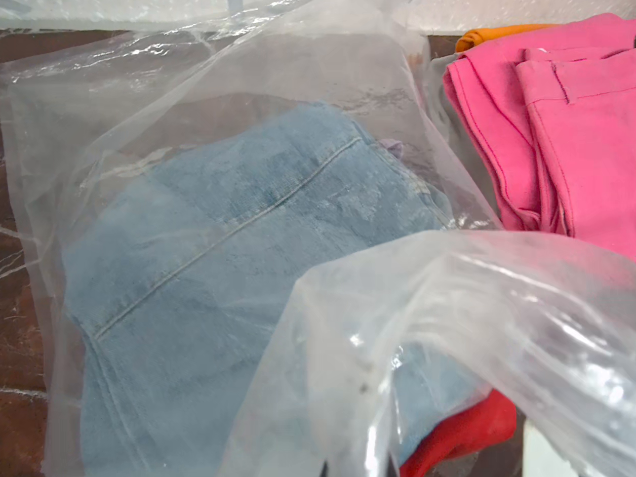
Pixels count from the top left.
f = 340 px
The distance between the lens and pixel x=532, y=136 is 0.32m.
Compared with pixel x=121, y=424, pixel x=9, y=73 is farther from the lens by 0.18m.
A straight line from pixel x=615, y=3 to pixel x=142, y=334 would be 0.77m long.
